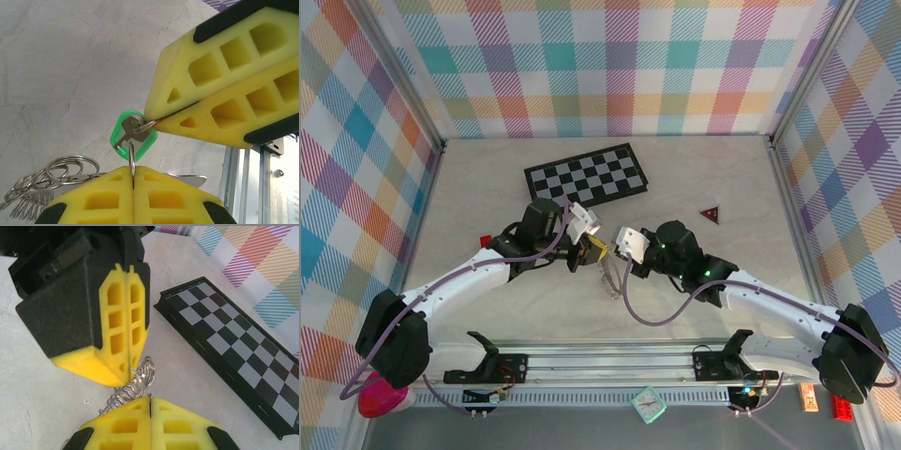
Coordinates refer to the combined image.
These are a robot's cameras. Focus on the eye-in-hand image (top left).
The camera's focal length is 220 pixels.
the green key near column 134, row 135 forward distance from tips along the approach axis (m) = 0.01
